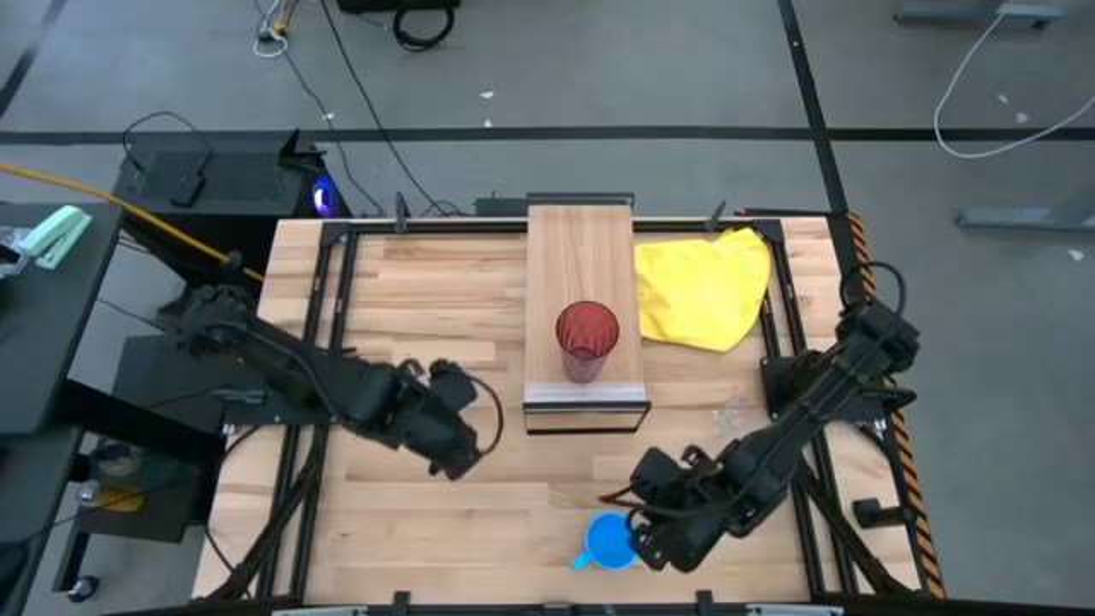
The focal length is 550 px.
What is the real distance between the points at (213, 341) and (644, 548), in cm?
58.2
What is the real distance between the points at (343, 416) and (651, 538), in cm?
41.1
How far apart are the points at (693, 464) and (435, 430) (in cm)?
37.7
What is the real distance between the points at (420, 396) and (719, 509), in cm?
36.6
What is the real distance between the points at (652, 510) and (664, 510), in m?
0.02
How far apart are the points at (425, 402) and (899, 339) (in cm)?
59.0
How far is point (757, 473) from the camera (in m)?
0.59
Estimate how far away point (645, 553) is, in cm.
69.0
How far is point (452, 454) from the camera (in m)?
0.63
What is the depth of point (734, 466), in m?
0.60
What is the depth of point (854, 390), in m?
0.60
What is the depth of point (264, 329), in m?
0.61
